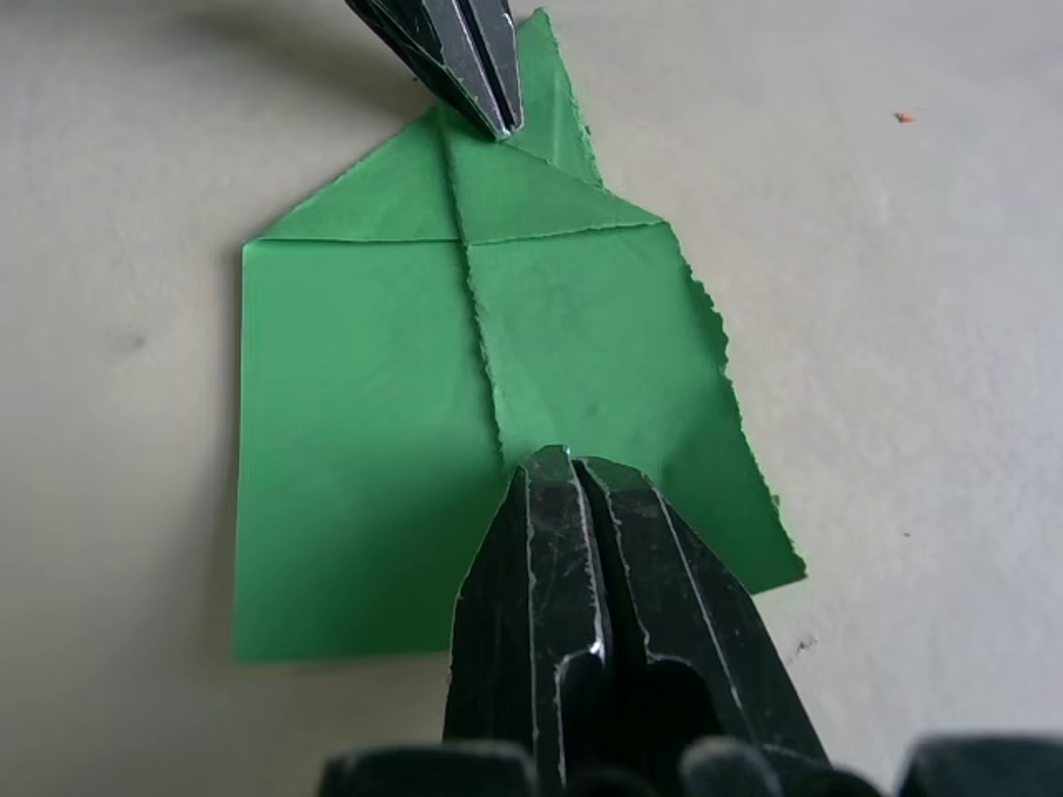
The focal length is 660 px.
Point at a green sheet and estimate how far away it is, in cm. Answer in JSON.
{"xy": [462, 308], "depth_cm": 12.4}
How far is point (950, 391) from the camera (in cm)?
12.5
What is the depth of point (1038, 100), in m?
0.166
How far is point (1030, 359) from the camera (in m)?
0.130
